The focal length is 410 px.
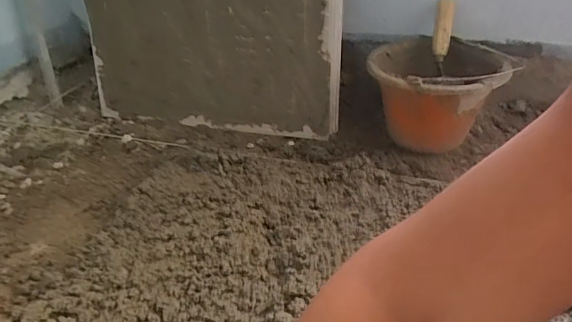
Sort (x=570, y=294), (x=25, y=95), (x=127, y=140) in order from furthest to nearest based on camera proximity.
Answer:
(x=25, y=95), (x=127, y=140), (x=570, y=294)

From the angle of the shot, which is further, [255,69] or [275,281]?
[255,69]

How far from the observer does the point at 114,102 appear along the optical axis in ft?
3.307

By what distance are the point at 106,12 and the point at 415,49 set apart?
67.8cm

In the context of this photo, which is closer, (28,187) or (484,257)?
(484,257)

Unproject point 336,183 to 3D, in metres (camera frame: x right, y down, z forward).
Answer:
(0.083, 0.038, 0.682)

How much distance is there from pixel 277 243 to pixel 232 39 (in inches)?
17.52

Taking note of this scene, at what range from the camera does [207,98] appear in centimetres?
91.8

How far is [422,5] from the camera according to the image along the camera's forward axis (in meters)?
0.905

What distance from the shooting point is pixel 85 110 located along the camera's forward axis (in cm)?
103.1

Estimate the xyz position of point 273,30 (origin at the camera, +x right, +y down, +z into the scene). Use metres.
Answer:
(-0.023, -0.252, 0.797)

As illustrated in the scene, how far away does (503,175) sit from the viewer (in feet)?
0.679

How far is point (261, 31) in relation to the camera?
2.652 feet

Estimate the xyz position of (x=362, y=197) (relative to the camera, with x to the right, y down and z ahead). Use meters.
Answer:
(0.123, 0.058, 0.659)

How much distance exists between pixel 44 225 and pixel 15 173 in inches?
7.73

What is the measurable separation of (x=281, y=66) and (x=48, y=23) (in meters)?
0.695

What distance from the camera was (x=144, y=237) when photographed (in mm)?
644

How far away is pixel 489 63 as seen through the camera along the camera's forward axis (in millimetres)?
794

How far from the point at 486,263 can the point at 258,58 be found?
700 millimetres

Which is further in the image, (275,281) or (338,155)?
(338,155)

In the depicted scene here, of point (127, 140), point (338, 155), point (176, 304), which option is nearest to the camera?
point (176, 304)

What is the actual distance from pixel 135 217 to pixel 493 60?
72.3 cm

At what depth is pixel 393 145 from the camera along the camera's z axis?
81.7 cm
